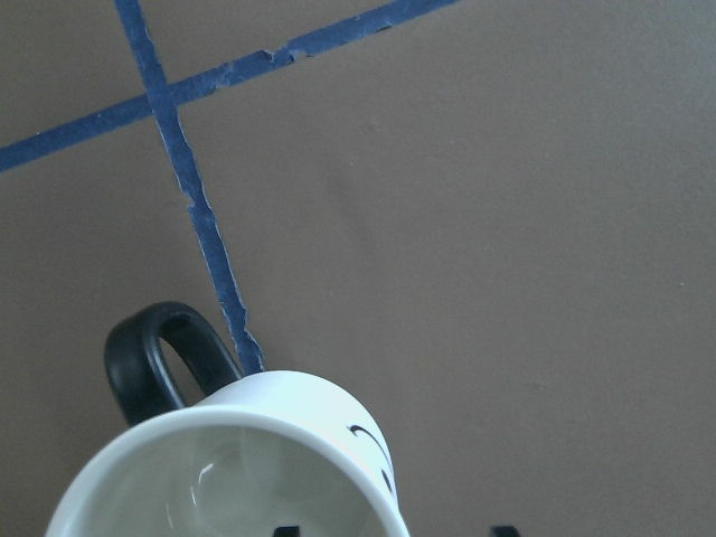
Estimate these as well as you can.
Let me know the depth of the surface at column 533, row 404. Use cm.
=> approximately 21.3 centimeters
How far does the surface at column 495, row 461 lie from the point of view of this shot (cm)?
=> approximately 21.3 centimeters
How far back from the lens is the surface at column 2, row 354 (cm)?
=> approximately 21.8 centimeters
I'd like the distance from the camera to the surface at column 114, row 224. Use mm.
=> approximately 218 millimeters
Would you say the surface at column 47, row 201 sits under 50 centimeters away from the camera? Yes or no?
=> yes
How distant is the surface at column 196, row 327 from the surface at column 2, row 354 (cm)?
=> approximately 9.2 centimeters
